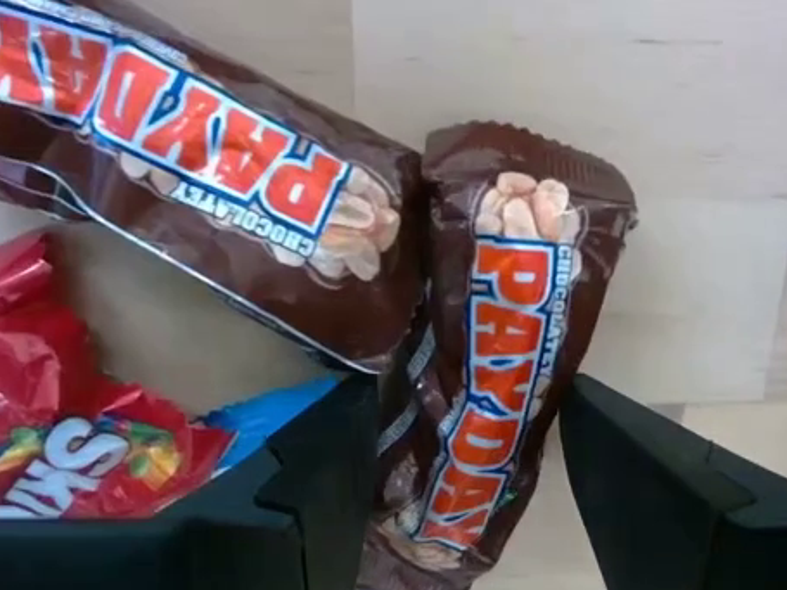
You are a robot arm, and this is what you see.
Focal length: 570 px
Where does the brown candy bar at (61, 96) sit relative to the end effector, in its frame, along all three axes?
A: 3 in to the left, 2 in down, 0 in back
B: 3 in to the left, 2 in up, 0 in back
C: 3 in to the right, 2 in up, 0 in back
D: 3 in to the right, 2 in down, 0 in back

B: 3 in to the left, 2 in up, 0 in back

